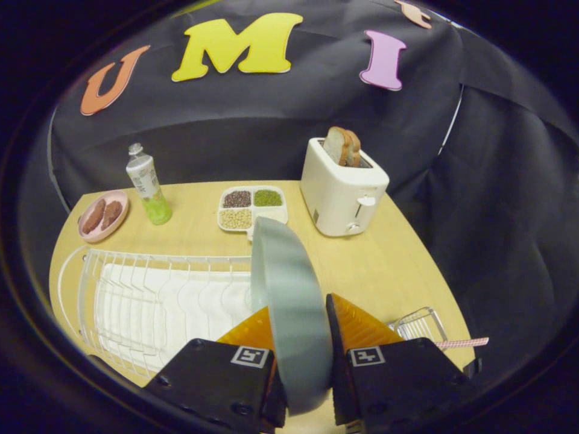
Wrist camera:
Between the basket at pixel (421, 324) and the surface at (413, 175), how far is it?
70.6 cm.

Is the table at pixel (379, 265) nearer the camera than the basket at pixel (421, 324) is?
Nope.

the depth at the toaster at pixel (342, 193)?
33.8 cm.

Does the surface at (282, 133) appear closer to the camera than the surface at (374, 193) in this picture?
Nope.

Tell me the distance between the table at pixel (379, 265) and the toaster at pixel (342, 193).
19.8 cm.

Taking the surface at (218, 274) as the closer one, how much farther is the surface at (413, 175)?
39.5 cm.

